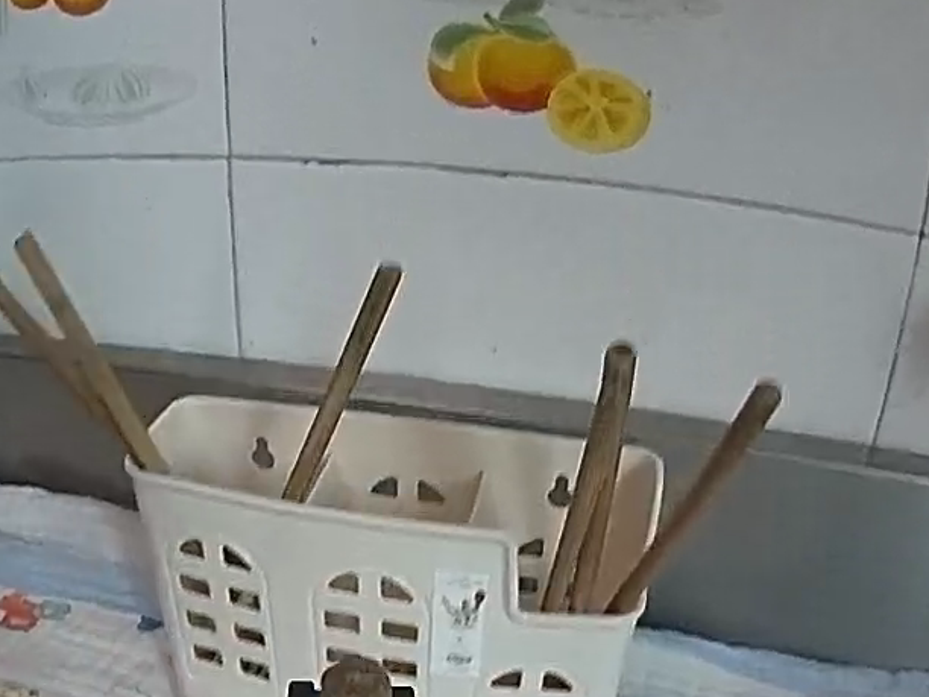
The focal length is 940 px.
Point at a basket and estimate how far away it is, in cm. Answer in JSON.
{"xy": [419, 545], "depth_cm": 31.3}
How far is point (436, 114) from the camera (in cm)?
39.9
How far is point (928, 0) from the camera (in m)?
0.300
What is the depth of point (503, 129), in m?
0.393
